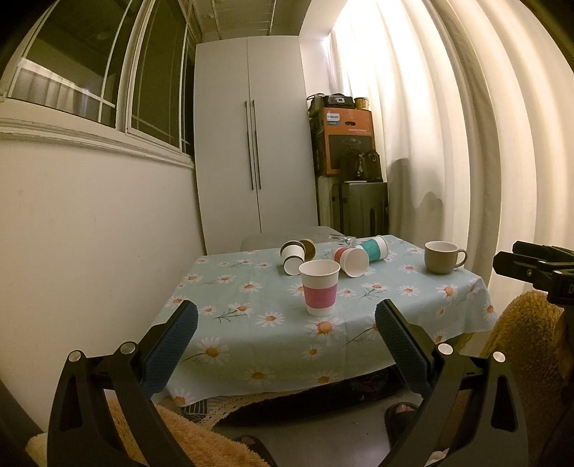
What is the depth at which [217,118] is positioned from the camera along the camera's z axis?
1.607 metres

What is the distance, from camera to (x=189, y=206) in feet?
5.286

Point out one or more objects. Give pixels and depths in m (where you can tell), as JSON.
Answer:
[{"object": "daisy-cloth table", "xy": [251, 323], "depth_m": 0.386}, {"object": "pink-banded paper cup", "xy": [319, 287], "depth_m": 0.370}, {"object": "clear glass", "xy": [341, 240]}, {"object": "beige mug", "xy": [442, 257], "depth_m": 0.455}, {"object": "white wardrobe", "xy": [251, 144], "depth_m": 1.704}]

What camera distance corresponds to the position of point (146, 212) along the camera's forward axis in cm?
91.8

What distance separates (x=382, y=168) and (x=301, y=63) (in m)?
1.242

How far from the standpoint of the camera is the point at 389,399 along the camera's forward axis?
0.524 meters

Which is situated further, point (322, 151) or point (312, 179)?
point (312, 179)

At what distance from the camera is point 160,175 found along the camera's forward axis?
107.8 centimetres

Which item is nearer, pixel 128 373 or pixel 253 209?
pixel 128 373

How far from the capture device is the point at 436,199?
106.5 centimetres

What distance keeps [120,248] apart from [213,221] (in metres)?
1.169

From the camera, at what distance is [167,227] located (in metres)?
1.165

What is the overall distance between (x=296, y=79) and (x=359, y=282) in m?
1.882

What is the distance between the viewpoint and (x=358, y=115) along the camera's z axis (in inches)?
57.44

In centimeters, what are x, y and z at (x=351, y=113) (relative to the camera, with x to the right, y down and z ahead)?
(48.9, -96.8, 145.2)

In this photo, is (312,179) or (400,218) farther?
(312,179)

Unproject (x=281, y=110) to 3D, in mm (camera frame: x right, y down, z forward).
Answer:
(-52, -1104, 1660)

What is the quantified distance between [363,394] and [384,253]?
1.404 feet
